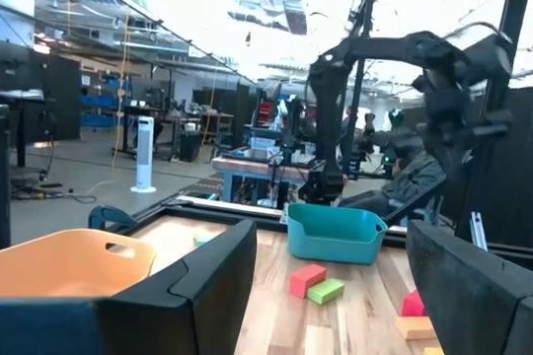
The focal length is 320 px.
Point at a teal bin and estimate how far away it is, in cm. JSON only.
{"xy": [327, 225], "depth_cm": 74.1}
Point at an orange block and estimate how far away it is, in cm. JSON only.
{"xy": [415, 326], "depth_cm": 43.2}
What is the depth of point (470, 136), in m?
0.49
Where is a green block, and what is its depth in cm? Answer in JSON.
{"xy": [327, 290], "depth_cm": 50.0}
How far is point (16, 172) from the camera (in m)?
3.48
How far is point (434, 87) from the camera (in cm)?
53.9
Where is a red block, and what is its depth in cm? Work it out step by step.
Location: (309, 275)
Opposite edges: (291, 293), (319, 266)
Apparent size = √((319 - 291)² + (293 - 266)²) = 39 px
Physical size ≈ 6.3 cm
Depth = focal length · physical size / apparent size = 320 · 6.3 / 39 = 51.7 cm
